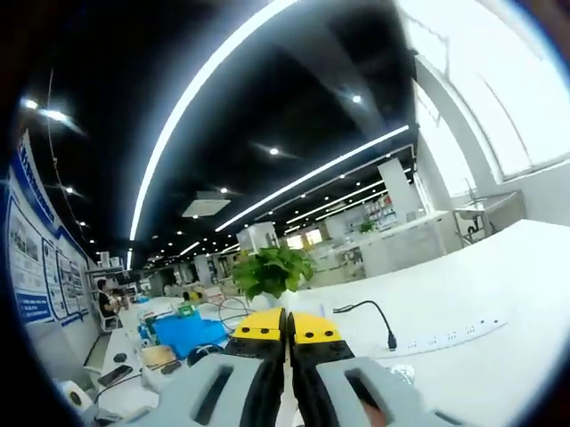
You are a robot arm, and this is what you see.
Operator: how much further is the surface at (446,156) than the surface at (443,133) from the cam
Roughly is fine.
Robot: I'd say 0.3 meters.
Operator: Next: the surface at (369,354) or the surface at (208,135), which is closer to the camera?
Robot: Should be the surface at (369,354).
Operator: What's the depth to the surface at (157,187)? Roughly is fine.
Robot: Close to 2.9 meters.
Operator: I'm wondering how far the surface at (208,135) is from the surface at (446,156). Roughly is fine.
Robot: Close to 3.9 meters.
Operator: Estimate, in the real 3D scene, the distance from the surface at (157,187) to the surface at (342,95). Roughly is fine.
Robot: They're about 3.6 meters apart.
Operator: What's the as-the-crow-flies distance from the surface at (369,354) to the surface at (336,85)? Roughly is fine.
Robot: Roughly 2.9 meters in a straight line.
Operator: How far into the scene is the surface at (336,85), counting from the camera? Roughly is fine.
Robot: The depth is 2.2 meters.
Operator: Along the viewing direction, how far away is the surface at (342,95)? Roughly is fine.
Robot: 2.4 meters.
